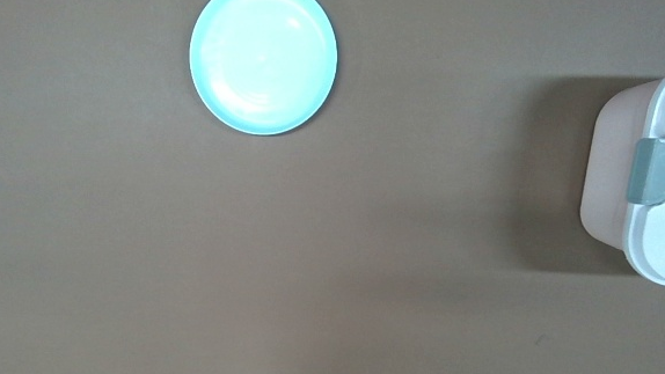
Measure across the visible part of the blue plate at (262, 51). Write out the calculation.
Actual size ≈ 18.4 cm
Edge pixels: (190, 56), (336, 56)
Size in the image = 336 - 190 = 146 px
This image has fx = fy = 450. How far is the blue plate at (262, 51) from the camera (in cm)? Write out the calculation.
Depth = focal length · actual size / size in the image = 450 · 18.4 / 146 = 56.7 cm
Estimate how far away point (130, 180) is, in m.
0.620
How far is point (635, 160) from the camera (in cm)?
45.1
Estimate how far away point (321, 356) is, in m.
0.671
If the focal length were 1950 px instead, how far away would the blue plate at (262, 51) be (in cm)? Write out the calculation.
Depth = focal length · actual size / size in the image = 1950 · 18.4 / 146 = 245.8 cm
